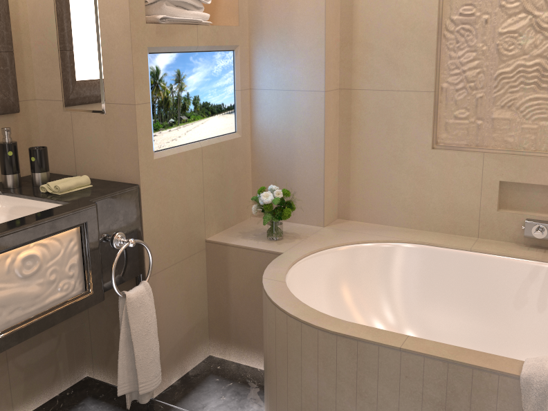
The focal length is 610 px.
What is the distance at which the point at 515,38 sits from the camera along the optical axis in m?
2.33

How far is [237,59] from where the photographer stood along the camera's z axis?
2651mm

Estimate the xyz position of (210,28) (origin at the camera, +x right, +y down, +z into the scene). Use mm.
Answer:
(-254, -710, 2443)

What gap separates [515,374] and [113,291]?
58.7 inches

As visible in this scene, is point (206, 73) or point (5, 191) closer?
point (5, 191)

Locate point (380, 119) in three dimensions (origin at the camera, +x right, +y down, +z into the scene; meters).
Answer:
(0.46, -0.37, 2.65)

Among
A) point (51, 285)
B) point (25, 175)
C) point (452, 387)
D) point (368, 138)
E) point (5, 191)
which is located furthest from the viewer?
point (368, 138)

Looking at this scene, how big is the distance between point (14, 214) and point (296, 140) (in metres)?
1.20

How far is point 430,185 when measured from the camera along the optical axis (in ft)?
8.55

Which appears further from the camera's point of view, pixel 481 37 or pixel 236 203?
pixel 236 203

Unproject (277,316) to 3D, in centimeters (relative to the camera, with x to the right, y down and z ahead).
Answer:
(1, 35, 196)

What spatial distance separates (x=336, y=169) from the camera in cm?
279

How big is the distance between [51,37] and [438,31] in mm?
1498

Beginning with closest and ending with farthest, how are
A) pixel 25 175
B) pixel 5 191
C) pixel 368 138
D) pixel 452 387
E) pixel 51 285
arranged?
pixel 452 387 → pixel 51 285 → pixel 5 191 → pixel 25 175 → pixel 368 138

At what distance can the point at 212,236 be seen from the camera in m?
2.63

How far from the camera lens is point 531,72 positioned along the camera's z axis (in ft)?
7.66

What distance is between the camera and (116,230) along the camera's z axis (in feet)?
6.91

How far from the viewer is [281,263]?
2.30 m

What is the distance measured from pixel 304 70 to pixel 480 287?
3.75ft

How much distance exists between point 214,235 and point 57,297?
87 cm

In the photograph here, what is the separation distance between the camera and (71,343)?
2477mm

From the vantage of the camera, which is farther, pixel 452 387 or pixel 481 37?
pixel 481 37

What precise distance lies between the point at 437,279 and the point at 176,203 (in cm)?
109
